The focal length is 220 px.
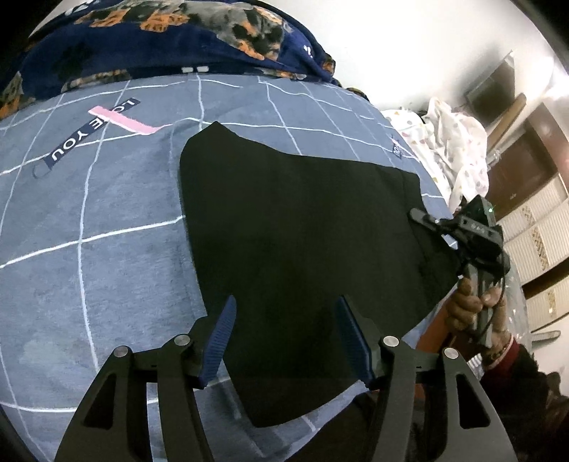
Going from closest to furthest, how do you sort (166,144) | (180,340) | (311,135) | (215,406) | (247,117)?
(180,340) < (215,406) < (166,144) < (247,117) < (311,135)

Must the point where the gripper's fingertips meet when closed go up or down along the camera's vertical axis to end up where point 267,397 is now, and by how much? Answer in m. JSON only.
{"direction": "down", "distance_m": 0.071}

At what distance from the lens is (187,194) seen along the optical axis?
16.4 cm

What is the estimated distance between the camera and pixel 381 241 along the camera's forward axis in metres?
0.213

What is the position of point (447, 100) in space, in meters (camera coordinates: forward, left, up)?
(0.803, -0.945, 0.819)

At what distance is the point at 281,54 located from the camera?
31.7 cm

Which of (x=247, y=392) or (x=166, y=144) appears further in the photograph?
(x=166, y=144)

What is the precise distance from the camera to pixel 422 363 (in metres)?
0.062

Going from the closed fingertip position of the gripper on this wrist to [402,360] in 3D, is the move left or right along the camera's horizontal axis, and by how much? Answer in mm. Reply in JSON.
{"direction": "right", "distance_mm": 42}

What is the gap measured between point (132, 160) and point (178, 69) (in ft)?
0.728

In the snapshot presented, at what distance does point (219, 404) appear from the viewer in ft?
0.357

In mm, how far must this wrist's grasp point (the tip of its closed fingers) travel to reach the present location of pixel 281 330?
32

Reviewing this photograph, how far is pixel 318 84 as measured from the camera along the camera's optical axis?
452 mm

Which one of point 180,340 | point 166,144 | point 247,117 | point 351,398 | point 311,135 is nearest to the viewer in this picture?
point 180,340

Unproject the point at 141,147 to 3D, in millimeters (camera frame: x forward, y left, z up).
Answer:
(169, 144, 93)

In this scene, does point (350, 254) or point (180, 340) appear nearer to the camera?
point (180, 340)

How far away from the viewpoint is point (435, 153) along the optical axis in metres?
0.776

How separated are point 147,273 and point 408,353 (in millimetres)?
160

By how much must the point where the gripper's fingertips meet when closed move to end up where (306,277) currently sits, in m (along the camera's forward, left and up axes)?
(0.036, -0.017, 0.007)

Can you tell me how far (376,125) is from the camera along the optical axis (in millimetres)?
474

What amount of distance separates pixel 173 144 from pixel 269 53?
295 millimetres

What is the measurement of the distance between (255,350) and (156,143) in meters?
0.210

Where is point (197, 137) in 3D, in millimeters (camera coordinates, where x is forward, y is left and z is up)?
(184, 84, 100)

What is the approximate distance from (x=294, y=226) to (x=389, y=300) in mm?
119

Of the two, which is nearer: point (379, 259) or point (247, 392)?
point (247, 392)

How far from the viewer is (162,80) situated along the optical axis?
0.227 meters

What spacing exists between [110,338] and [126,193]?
0.116 meters
